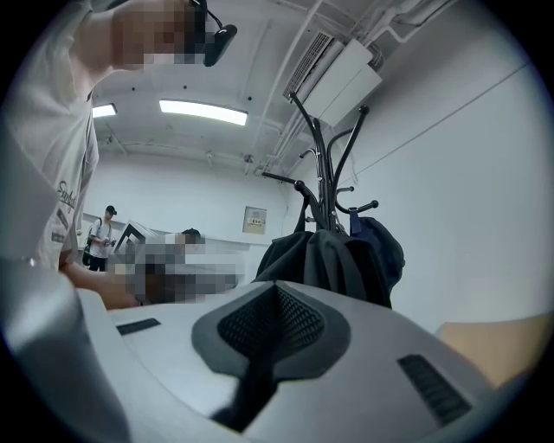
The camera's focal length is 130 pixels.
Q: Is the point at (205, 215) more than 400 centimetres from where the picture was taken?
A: No
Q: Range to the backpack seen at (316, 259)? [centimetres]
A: Approximately 18.3 centimetres.
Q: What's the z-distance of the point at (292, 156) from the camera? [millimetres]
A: The depth is 2533 millimetres.
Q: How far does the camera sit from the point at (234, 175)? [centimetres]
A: 277.1 centimetres.
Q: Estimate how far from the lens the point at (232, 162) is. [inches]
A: 103.3 inches from the camera.
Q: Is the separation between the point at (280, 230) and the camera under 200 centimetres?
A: No
